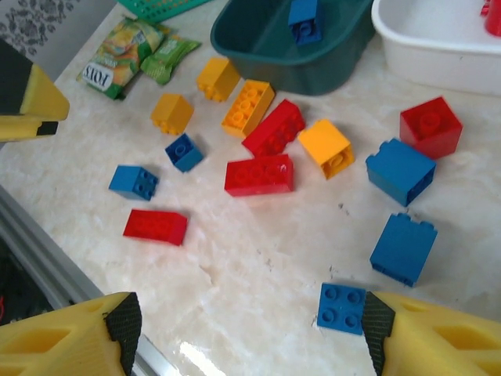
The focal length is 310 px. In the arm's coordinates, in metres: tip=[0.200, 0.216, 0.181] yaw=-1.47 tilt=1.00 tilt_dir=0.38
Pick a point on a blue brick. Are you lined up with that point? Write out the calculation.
Blue brick: pixel (399, 168)
Going straight down, the gripper lands at: (336, 332)
Error right in the picture ≈ 0.065 m
Error up in the picture ≈ 0.111 m
Picture right, in the arm's axes = (cos(yaw), sin(yaw)) = (cos(-1.47), sin(-1.47)) = (0.101, -0.995)
Picture up, in the arm's axes = (-sin(yaw), cos(yaw)) = (0.995, 0.101)
Move = error right · picture right + error up · picture up = 0.065 · (0.101, -0.995) + 0.111 · (0.995, 0.101) = (0.117, -0.053) m
Goal = tip + move = (0.200, 0.216) + (0.117, -0.053) = (0.317, 0.163) m
Length of the move = √(0.117² + (-0.053)²) = 0.128 m
Lined up (within 0.02 m)? 0.128 ≥ 0.02, so no
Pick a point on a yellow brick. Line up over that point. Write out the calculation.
Yellow brick: pixel (324, 142)
Going straight down, the gripper lands at: (336, 332)
Error right in the picture ≈ 0.012 m, after correcting for the viewing angle (in raw pixels, the point is left of the landing spot)
Error up in the picture ≈ 0.150 m
Picture right, in the arm's axes = (cos(yaw), sin(yaw)) = (cos(-1.47), sin(-1.47)) = (0.101, -0.995)
Picture up, in the arm's axes = (-sin(yaw), cos(yaw)) = (0.995, 0.101)
Move = error right · picture right + error up · picture up = 0.012 · (0.101, -0.995) + 0.150 · (0.995, 0.101) = (0.150, 0.003) m
Goal = tip + move = (0.200, 0.216) + (0.150, 0.003) = (0.350, 0.219) m
Length of the move = √(0.150² + 0.003²) = 0.150 m
Lined up before moving (within 0.02 m)? 0.150 ≥ 0.02, so no
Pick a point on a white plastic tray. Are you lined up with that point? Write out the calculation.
White plastic tray: pixel (437, 42)
Going straight down, the gripper lands at: (336, 332)
Error right in the picture ≈ 0.107 m
Error up in the picture ≈ 0.188 m
Picture right, in the arm's axes = (cos(yaw), sin(yaw)) = (cos(-1.47), sin(-1.47)) = (0.101, -0.995)
Picture up, in the arm's axes = (-sin(yaw), cos(yaw)) = (0.995, 0.101)
Move = error right · picture right + error up · picture up = 0.107 · (0.101, -0.995) + 0.188 · (0.995, 0.101) = (0.198, -0.087) m
Goal = tip + move = (0.200, 0.216) + (0.198, -0.087) = (0.398, 0.129) m
Length of the move = √(0.198² + (-0.087)²) = 0.216 m
Lined up (within 0.02 m)? 0.216 ≥ 0.02, so no
